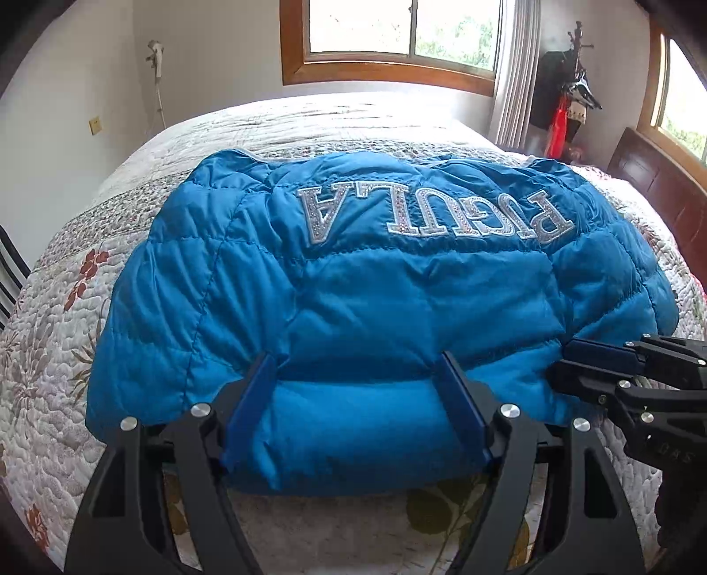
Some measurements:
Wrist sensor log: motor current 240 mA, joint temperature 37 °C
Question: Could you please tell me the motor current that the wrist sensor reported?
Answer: 240 mA

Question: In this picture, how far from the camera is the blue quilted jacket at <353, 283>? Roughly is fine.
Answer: 13 centimetres

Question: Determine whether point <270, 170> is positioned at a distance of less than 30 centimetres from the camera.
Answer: Yes

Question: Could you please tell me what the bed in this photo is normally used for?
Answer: A bed is normally used for sleeping or resting on.

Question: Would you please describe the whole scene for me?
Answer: A bright blue, puffy, quilted item with shiny silver lettering lies on a bed with a floral-patterned quilted cover, and the lettering appears upside down. Black gripper parts reach in from the bottom and right edges. Behind the bed are pale walls, wood-framed windows, a curtain and a stand with dark and red items hanging on it.

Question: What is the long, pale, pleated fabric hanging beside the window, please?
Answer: It is a curtain.

